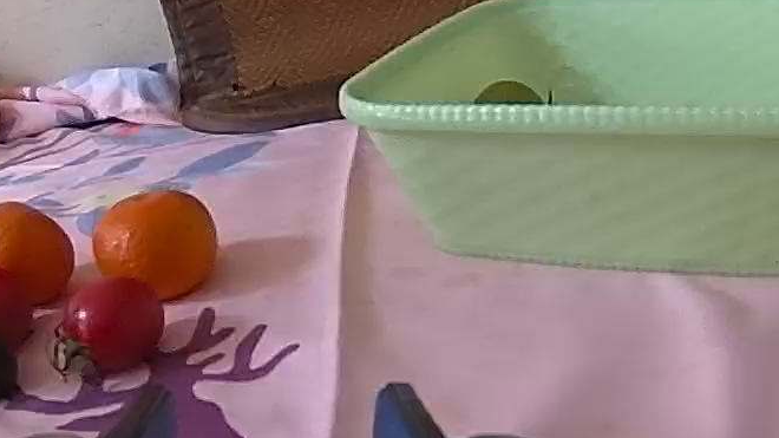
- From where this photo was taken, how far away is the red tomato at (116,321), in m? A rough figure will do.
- Approximately 0.24 metres.
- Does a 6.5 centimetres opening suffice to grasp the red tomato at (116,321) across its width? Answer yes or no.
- Yes
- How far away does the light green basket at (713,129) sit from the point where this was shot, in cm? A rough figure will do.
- Looks like 19 centimetres.
